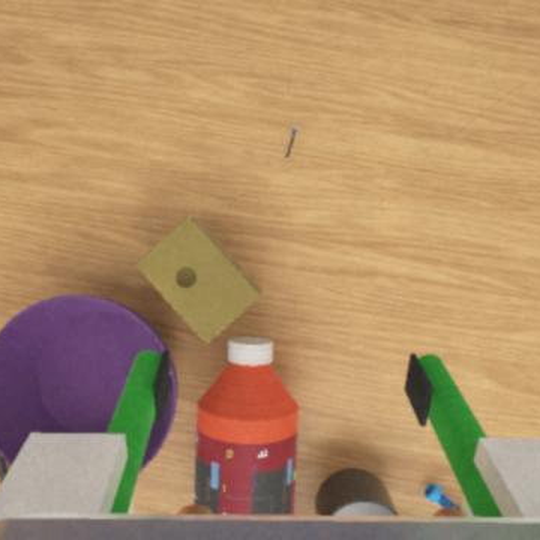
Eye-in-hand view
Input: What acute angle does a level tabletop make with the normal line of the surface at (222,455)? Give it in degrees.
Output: Approx. 67 degrees
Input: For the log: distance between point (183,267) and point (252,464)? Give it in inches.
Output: Approx. 5.2 in
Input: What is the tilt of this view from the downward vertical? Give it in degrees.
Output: Approx. 2 degrees
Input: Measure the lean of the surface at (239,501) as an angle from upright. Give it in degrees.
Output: Approx. 87 degrees
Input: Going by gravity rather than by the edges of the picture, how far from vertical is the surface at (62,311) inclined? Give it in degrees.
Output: Approx. 22 degrees
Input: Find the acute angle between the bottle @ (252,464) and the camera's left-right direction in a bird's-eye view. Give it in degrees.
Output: Approx. 88 degrees
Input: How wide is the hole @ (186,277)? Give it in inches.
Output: Approx. 0.5 in
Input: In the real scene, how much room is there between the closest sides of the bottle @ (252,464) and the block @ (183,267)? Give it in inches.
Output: Approx. 0.3 in
